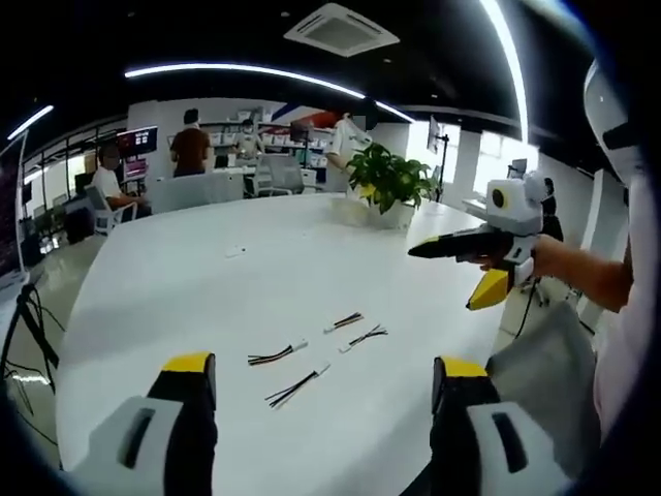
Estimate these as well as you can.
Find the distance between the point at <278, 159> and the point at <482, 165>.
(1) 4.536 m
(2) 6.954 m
(1) 4.536 m
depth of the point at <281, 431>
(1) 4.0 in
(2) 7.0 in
(2) 7.0 in
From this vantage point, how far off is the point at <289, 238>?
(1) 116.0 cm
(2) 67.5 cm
(2) 67.5 cm
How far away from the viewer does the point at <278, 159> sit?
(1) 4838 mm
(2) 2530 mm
(2) 2530 mm
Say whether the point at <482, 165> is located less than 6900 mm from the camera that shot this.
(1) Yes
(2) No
(1) Yes
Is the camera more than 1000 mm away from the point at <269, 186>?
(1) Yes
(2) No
(1) Yes
